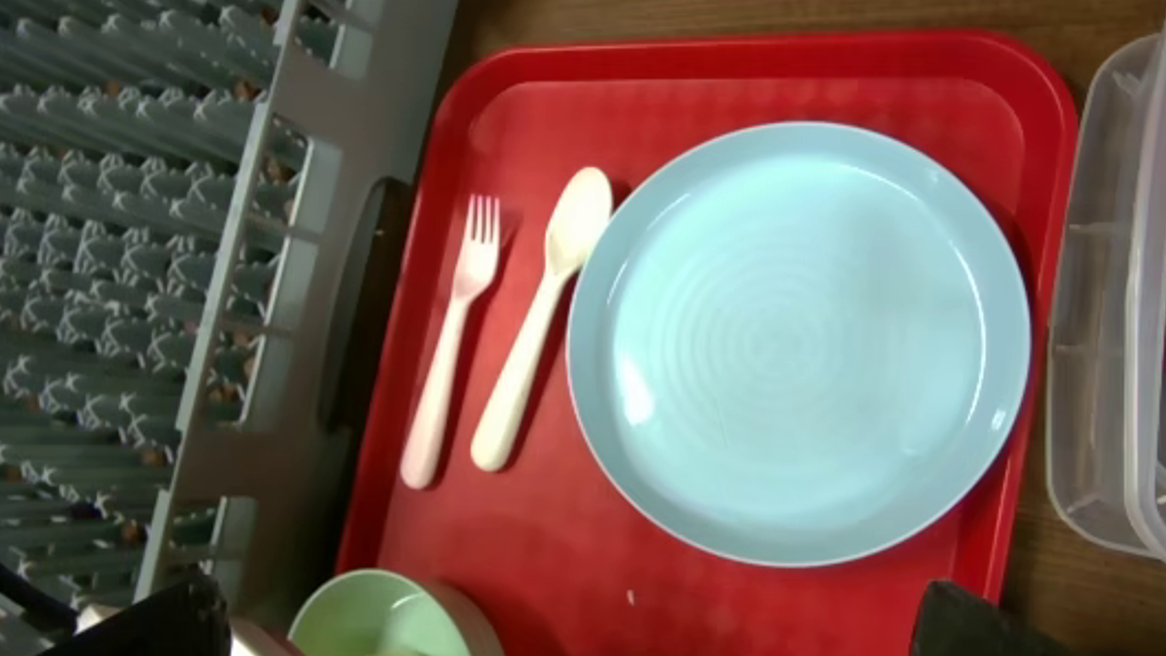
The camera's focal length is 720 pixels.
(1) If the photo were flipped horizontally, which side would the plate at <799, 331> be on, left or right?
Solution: left
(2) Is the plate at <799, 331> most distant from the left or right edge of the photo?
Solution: left
